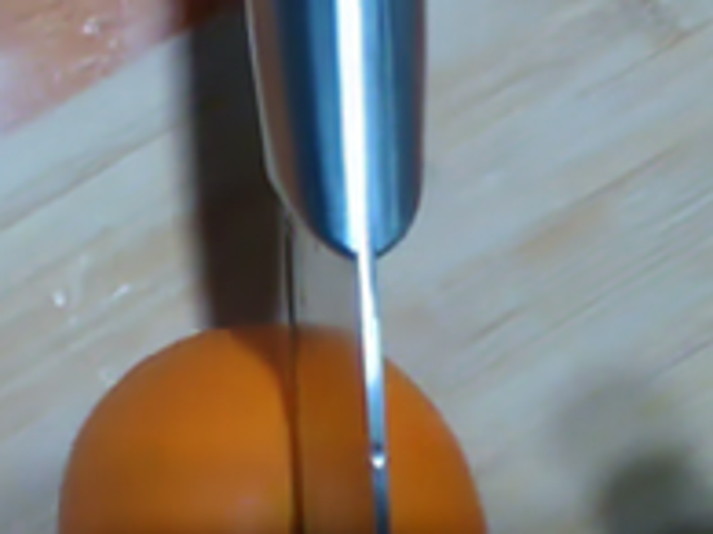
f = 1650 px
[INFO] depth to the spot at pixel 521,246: 35 centimetres
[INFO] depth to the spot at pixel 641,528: 36 centimetres
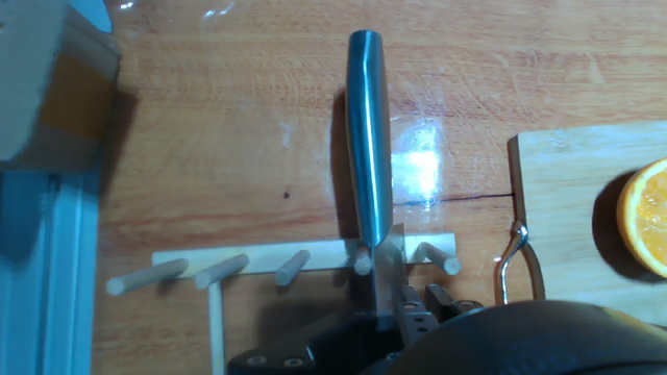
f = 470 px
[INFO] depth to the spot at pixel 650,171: 29 centimetres
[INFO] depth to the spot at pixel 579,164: 33 centimetres
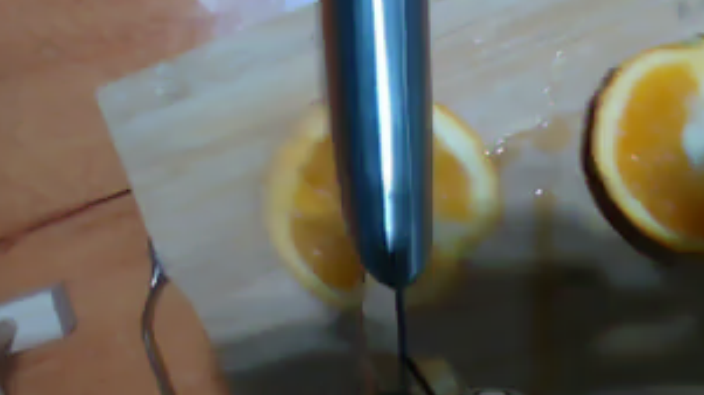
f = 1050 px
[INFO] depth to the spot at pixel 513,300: 40 centimetres
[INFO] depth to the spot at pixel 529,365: 41 centimetres
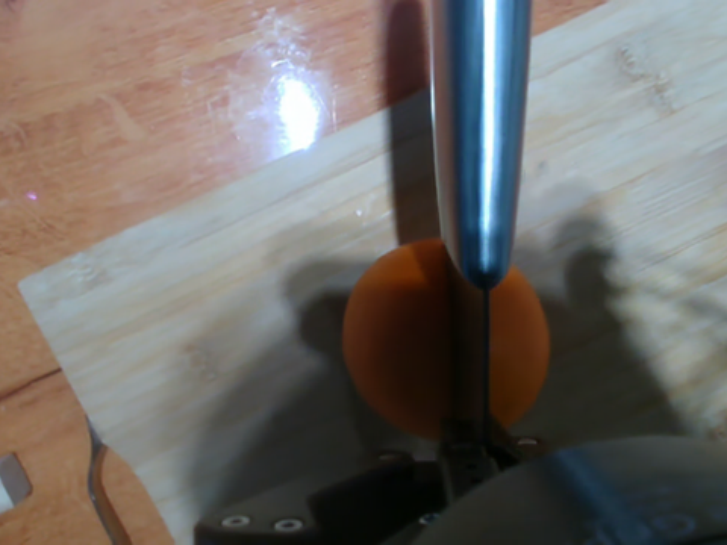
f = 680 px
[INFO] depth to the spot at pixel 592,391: 31 centimetres
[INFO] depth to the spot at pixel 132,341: 29 centimetres
